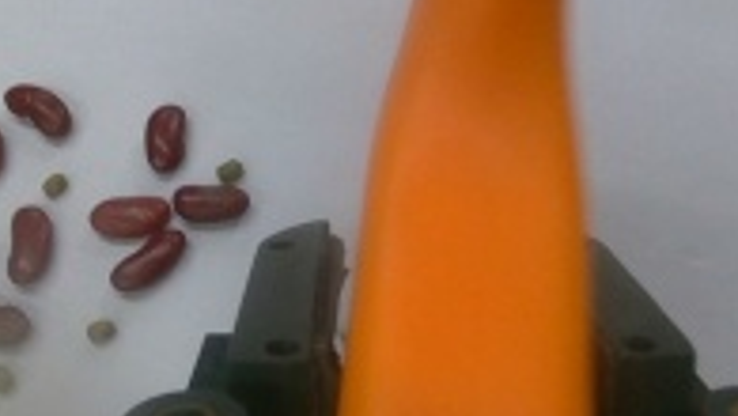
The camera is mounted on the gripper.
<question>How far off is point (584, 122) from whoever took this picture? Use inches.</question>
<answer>I'd say 6.7 in.</answer>
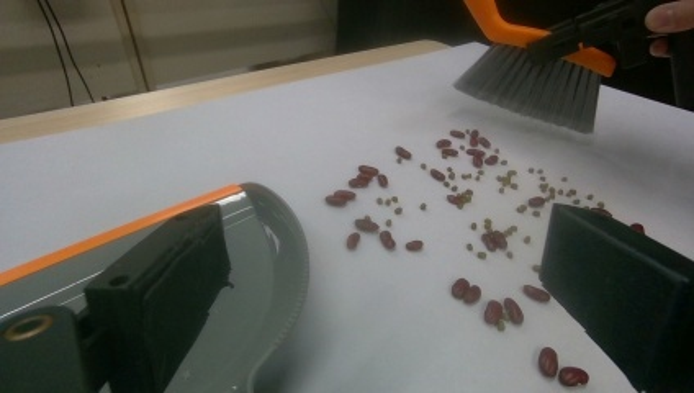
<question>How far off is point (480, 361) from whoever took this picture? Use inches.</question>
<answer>I'd say 7.1 in.</answer>
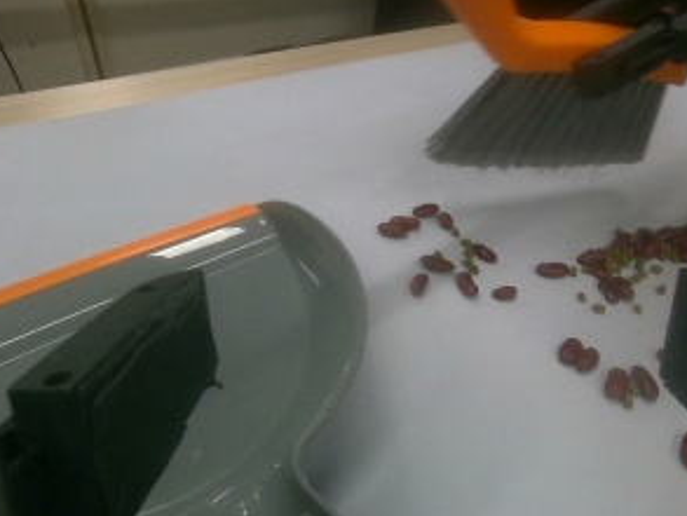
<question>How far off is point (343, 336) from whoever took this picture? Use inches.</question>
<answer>I'd say 7.4 in.</answer>
